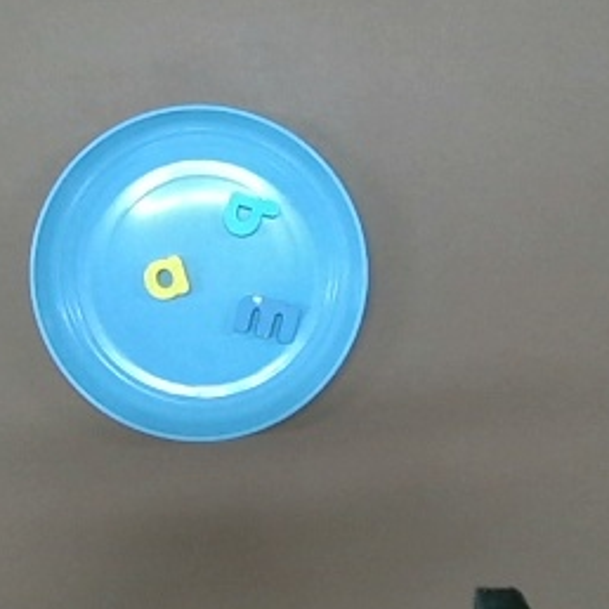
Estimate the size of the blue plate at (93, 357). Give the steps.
Real size ≈ 19.8 cm
Edges: (31, 273), (369, 273)
Size in pixels = 369 - 31 = 338 px
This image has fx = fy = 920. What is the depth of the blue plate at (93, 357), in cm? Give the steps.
Depth = focal length · real size / size in pixels = 920 · 19.8 / 338 = 53.9 cm
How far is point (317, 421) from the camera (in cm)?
56.4
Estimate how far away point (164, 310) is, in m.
0.552
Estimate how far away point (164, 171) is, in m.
0.548
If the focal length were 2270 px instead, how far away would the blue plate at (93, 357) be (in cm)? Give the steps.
Depth = focal length · real size / size in pixels = 2270 · 19.8 / 338 = 133.0 cm
